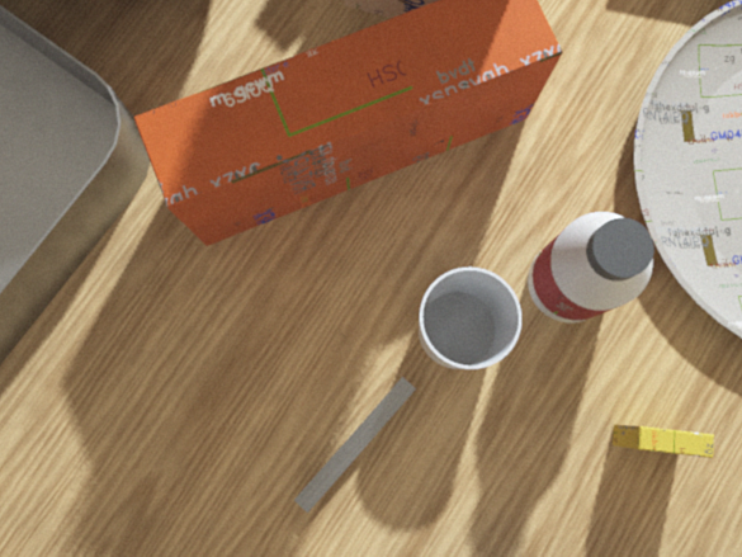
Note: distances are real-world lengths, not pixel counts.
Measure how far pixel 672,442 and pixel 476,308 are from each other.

0.14 m

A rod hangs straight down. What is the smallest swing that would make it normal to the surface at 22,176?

0 degrees

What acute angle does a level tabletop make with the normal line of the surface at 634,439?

2 degrees

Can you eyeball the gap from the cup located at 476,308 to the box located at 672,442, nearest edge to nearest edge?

0.08 m

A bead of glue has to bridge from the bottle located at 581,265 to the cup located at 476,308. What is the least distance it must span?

0.02 m

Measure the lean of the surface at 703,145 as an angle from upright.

90 degrees

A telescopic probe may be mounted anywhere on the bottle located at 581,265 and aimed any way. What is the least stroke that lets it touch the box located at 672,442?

0.06 m

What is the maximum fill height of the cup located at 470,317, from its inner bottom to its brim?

0.07 m

